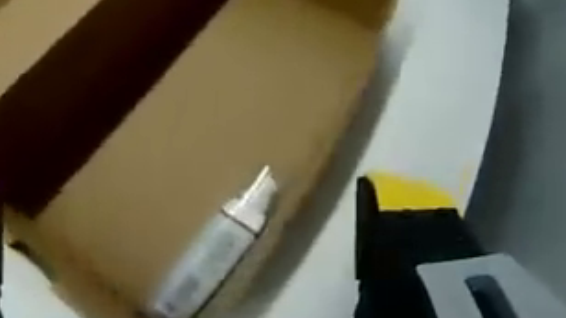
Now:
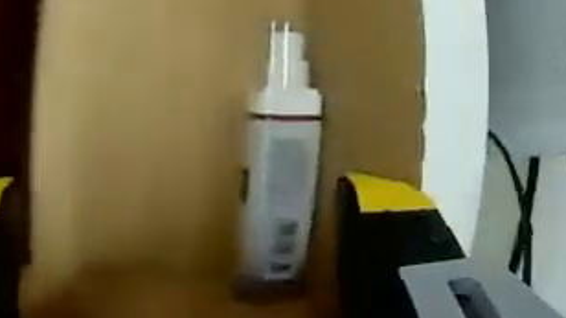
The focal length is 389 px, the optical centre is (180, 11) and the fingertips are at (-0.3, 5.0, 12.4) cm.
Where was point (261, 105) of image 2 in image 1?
[230, 208]
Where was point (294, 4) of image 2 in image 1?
[288, 167]
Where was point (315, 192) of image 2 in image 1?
[226, 277]
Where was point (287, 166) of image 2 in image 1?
[219, 250]
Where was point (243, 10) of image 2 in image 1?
[254, 158]
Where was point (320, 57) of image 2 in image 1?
[279, 202]
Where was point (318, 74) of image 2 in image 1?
[272, 210]
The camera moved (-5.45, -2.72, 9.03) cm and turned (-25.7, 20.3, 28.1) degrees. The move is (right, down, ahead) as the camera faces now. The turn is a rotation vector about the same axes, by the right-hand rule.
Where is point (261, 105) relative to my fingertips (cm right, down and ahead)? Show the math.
In image 1: (230, 208)
Lens distortion: too large to triangulate
Depth by eye ≈ 14.5 cm
Right of the camera ≈ 3.2 cm
Down from the camera ≈ 3.6 cm
From the fingertips = (right, down, depth) - fingertips = (3.2, 3.6, 14.5) - (-0.3, 5.0, 12.4) = (3.5, -1.4, 2.1) cm
Between the fingers? no
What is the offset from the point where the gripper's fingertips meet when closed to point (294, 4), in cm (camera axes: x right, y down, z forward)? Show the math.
In image 1: (288, 167)
Lens distortion: too large to triangulate
Depth by eye ≈ 18.0 cm
Right of the camera ≈ 5.5 cm
Down from the camera ≈ -0.3 cm
From the fingertips = (right, down, depth) - fingertips = (5.5, -0.3, 18.0) - (-0.3, 5.0, 12.4) = (5.8, -5.3, 5.6) cm
Between the fingers? no
